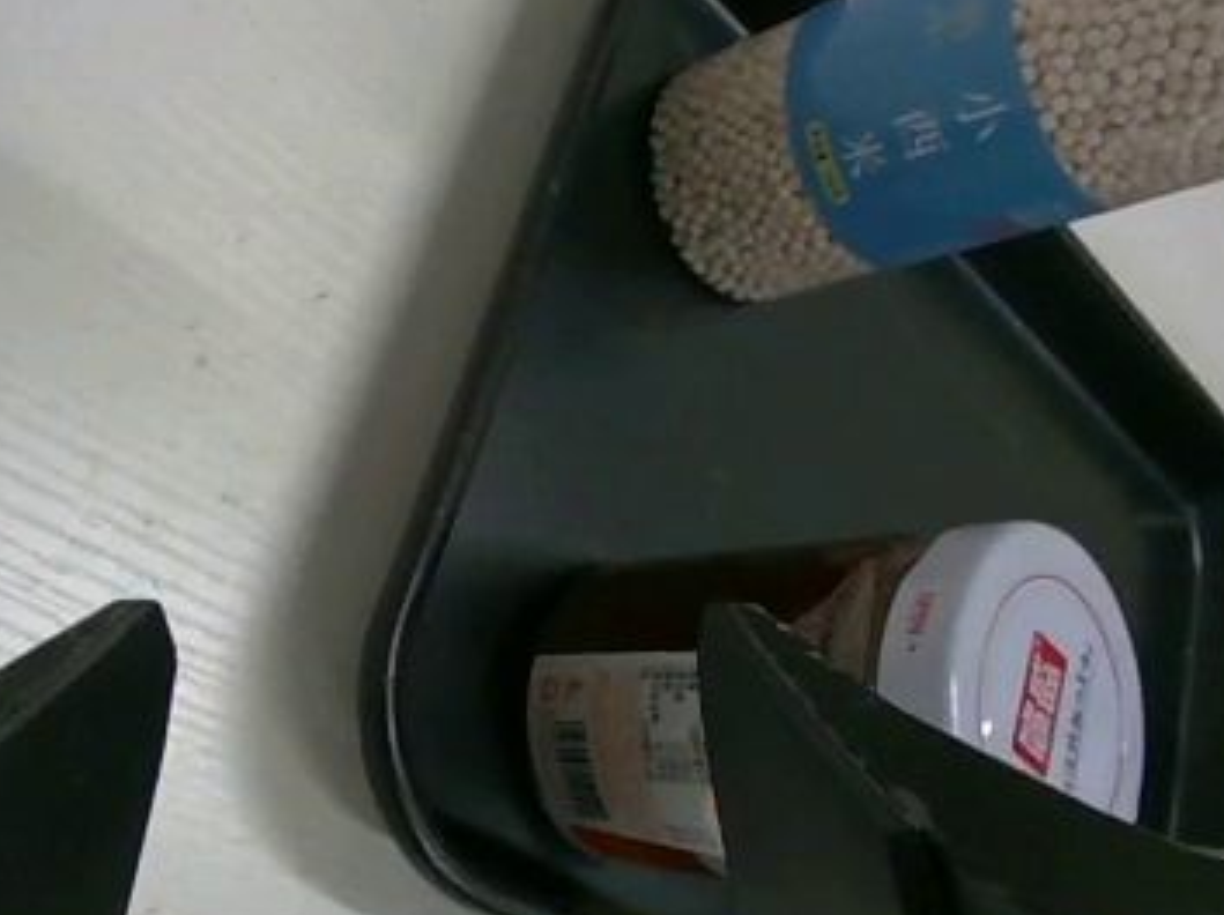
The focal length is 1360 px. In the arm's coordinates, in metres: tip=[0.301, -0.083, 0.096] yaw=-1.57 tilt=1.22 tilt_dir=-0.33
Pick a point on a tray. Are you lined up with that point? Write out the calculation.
Tray: at (643, 414)
Where the gripper would land if lowered vertically: (91, 675)
Error right in the picture: about 0.123 m
Error up in the picture: about 0.062 m
Picture right, in the arm's axes = (cos(yaw), sin(yaw)) = (cos(-1.57), sin(-1.57)) = (0.001, -1.000)
Picture up, in the arm's axes = (-sin(yaw), cos(yaw)) = (1.000, 0.001)
Move = error right * picture right + error up * picture up = 0.123 * (0.001, -1.000) + 0.062 * (1.000, 0.001) = (0.062, -0.123) m
Goal = tip + move = (0.301, -0.083) + (0.062, -0.123) = (0.363, -0.206) m
Length of the move = sqrt(0.062^2 + (-0.123)^2) = 0.138 m
Lined up (within 0.02 m)? 0.138 >= 0.02, so no
